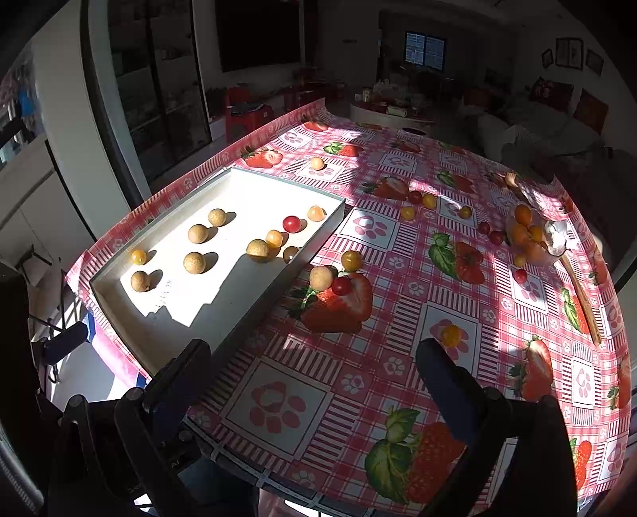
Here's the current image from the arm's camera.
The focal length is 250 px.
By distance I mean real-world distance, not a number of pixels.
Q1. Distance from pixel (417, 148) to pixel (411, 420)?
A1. 58.0 centimetres.

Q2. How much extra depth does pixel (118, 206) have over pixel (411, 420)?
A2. 86.9 centimetres.

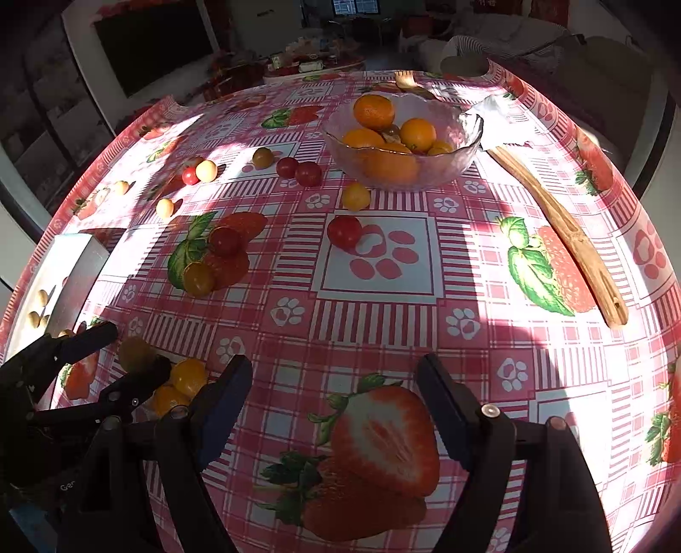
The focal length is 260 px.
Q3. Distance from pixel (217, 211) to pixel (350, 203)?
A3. 12.0 centimetres.

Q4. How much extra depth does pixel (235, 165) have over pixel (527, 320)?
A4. 12.7 centimetres.

